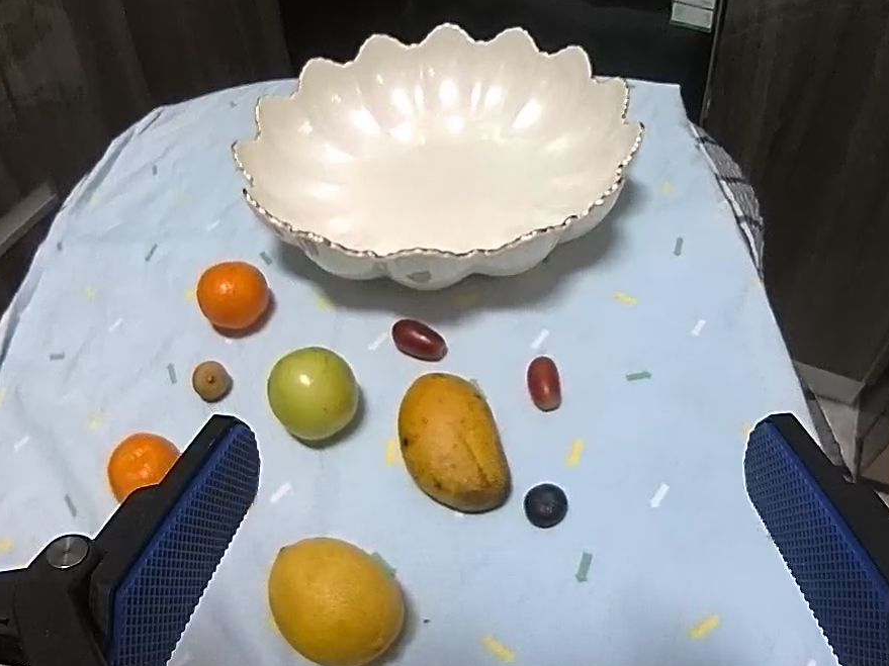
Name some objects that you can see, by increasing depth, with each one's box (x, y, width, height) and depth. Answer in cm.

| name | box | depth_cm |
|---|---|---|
| dark blueberry | [524, 484, 44, 45] | 28.0 |
| green round fruit | [267, 347, 92, 95] | 29.7 |
| small brown longan | [192, 361, 41, 42] | 32.7 |
| white scalloped bowl | [234, 25, 408, 264] | 49.5 |

